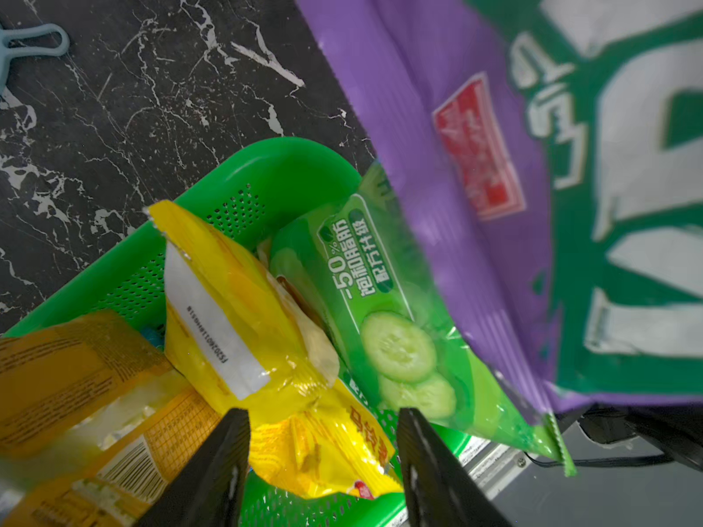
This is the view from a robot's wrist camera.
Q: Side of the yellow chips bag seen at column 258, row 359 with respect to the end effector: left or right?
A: left
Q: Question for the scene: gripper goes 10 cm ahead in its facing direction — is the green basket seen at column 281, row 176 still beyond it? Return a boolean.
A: true
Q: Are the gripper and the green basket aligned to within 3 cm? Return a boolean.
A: false
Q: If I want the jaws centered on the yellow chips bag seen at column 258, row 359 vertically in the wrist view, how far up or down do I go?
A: up 0.4 cm
